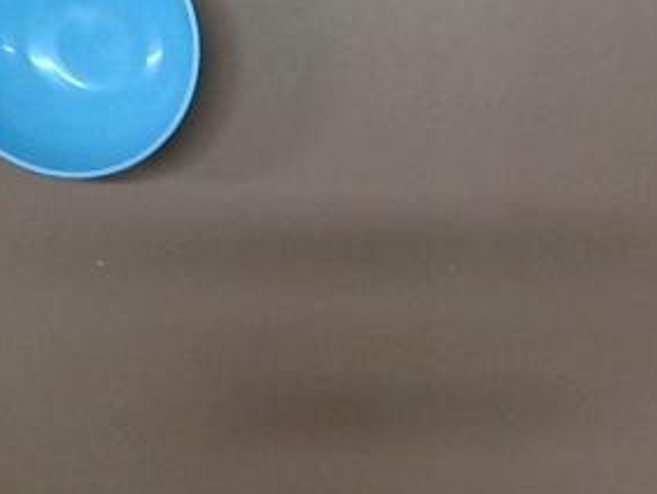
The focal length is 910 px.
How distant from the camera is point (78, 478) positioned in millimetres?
580

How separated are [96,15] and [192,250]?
136mm

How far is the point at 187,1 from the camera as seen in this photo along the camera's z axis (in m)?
0.462

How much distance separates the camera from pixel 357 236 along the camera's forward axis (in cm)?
53.4

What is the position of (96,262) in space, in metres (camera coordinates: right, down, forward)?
(-0.134, 0.010, 0.548)

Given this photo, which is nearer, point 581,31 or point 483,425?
point 581,31

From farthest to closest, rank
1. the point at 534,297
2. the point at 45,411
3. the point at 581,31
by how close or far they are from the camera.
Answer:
the point at 45,411, the point at 534,297, the point at 581,31

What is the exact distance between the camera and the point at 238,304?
1.797ft

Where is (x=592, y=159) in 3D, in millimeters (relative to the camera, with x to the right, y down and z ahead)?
(152, -50, 514)

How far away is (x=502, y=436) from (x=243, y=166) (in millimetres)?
228

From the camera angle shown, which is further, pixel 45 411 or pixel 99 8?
pixel 45 411

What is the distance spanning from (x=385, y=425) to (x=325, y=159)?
168mm

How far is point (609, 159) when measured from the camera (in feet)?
1.683

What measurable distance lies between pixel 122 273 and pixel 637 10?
32.9cm

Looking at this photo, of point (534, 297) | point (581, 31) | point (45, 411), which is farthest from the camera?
point (45, 411)

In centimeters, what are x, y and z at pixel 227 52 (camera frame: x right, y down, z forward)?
(-5.4, -10.5, 51.7)

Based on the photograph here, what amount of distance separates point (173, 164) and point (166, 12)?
8.3 centimetres

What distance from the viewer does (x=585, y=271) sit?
52.8 centimetres

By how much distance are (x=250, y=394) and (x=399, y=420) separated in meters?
0.093

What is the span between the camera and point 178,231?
0.541 m

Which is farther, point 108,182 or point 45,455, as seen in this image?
point 45,455

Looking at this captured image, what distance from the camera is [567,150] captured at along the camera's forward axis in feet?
1.686

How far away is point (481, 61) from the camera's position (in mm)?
507
